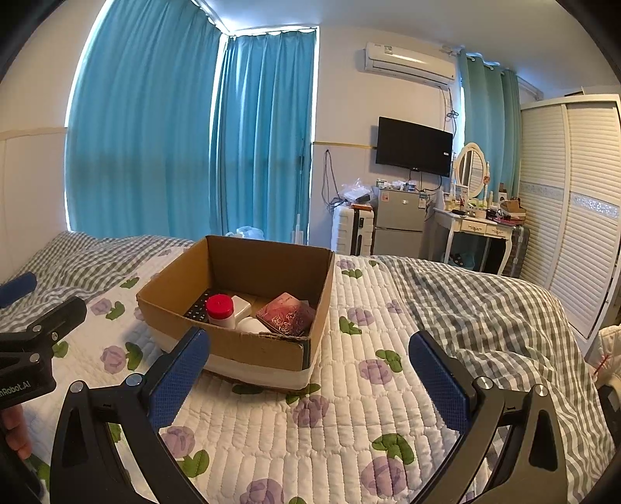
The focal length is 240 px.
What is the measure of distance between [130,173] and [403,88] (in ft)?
7.46

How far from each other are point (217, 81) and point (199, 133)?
2.143 ft

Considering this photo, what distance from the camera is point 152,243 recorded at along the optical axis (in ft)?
1.80

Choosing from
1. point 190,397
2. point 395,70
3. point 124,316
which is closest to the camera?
point 190,397

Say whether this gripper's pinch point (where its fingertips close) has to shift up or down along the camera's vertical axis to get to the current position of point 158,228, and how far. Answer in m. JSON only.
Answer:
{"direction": "up", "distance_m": 0.247}

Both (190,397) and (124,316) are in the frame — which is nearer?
(190,397)

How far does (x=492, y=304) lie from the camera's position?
30.2 centimetres

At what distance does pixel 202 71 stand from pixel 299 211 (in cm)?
163.9

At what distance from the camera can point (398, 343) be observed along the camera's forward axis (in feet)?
1.05

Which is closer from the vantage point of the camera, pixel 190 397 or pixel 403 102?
pixel 190 397

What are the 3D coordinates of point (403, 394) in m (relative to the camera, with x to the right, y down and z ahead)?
(0.107, 0.153, 0.227)

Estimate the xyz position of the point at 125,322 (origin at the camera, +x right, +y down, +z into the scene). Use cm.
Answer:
(-29.5, 9.9, 29.1)

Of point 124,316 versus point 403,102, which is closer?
point 124,316

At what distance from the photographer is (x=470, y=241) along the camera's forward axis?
1.96 m

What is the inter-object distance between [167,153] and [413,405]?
179.2 centimetres

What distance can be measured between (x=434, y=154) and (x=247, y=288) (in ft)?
6.94

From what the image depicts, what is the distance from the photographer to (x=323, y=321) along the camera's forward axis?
28.9 centimetres

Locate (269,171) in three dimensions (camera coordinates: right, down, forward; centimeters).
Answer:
(-36.6, -81.7, 207.9)

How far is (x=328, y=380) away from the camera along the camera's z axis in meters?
0.27

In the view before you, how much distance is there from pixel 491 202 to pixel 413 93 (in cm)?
128.0

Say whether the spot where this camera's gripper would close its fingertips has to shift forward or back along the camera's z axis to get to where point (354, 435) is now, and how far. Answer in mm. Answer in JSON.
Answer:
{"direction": "forward", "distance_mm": 64}

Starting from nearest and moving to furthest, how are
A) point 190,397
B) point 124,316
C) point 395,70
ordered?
point 190,397, point 124,316, point 395,70

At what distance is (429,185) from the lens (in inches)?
76.66

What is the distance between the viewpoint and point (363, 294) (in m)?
0.44

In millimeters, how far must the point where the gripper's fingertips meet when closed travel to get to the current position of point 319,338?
157

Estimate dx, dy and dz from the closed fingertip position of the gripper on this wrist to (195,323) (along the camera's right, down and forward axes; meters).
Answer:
(-0.116, 0.027, 0.086)

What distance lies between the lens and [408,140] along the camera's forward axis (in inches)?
70.11
